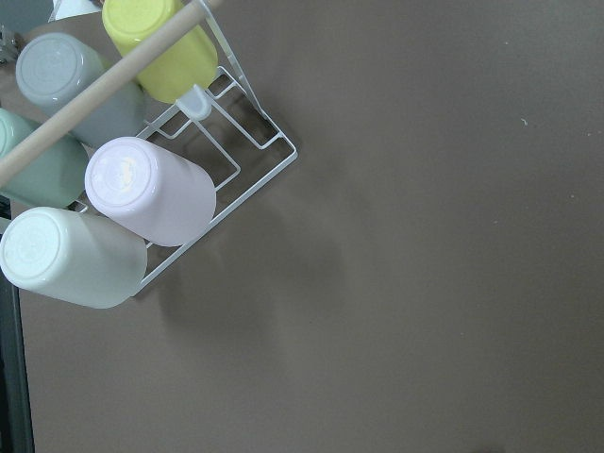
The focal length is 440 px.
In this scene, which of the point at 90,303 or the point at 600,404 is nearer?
the point at 90,303

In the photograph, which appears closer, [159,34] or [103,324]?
[159,34]

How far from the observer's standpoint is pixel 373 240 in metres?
0.426

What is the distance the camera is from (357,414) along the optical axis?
1.307ft

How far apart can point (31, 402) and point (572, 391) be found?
0.511m

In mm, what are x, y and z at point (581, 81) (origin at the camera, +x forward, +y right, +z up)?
(430, 275, 145)

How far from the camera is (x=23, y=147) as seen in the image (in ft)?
0.963

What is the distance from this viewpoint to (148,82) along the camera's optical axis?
0.369 meters

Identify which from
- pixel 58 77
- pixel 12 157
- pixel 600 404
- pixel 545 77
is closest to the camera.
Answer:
pixel 12 157

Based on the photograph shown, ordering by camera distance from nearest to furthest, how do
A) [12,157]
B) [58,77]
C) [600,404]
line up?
1. [12,157]
2. [58,77]
3. [600,404]

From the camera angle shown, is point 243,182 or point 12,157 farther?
point 243,182

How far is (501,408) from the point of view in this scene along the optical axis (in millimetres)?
385

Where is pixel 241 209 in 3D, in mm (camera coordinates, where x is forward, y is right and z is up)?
(449, -63, 21)

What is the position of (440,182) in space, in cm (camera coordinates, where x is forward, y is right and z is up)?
(42.9, 13.4, 4.5)

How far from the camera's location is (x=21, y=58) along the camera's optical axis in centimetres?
31.9

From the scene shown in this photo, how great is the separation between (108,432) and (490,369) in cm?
36.4

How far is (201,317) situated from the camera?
43.3 cm

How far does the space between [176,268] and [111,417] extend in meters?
0.156

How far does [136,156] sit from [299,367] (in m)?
0.241

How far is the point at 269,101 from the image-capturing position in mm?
467

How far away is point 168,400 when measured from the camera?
1.385ft

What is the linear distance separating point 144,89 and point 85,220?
140 millimetres

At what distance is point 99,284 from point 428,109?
34.3 cm
